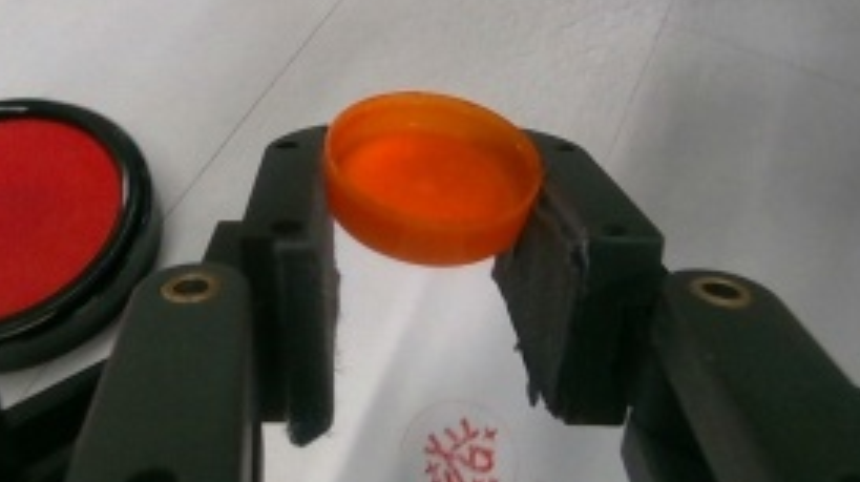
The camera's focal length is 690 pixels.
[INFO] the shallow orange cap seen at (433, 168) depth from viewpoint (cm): 8.1
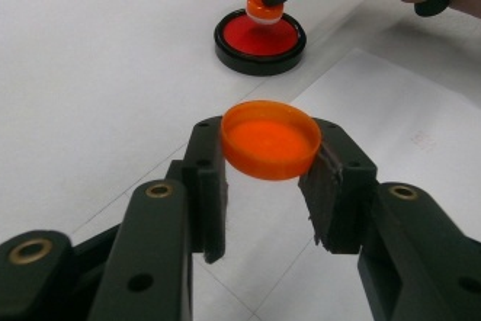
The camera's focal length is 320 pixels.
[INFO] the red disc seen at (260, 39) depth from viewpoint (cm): 23.3
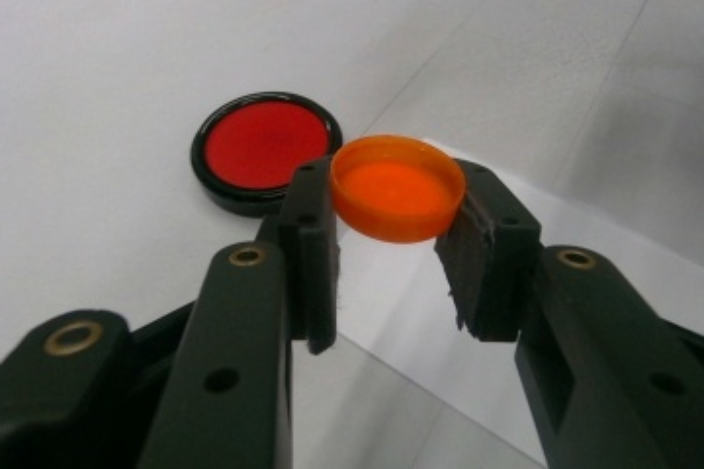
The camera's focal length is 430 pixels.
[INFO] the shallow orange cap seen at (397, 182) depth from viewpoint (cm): 8.1
